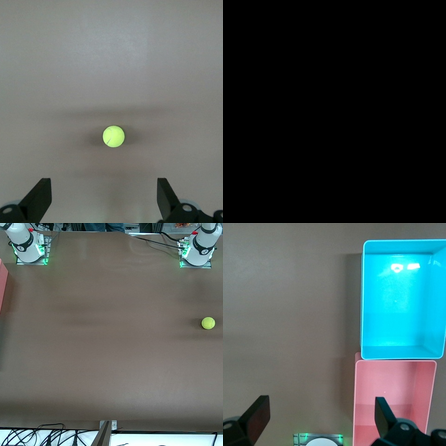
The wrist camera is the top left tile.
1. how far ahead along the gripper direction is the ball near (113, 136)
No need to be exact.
about 34 cm
